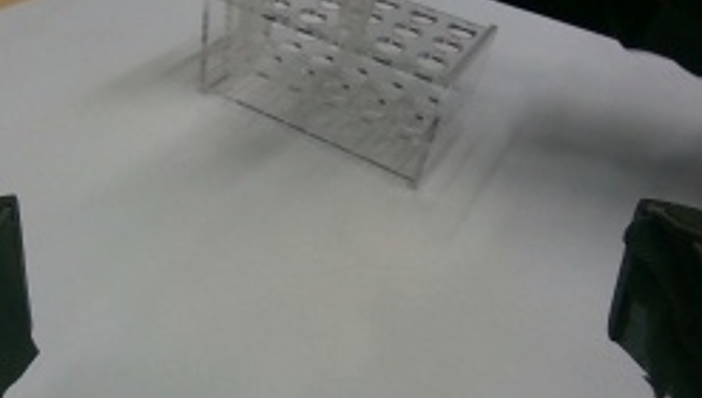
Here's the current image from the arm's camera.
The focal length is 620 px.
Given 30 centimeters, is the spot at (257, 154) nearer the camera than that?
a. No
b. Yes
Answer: a
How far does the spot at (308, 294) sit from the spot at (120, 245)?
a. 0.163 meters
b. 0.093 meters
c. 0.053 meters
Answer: b
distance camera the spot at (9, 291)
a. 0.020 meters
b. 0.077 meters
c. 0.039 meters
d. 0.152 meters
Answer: b
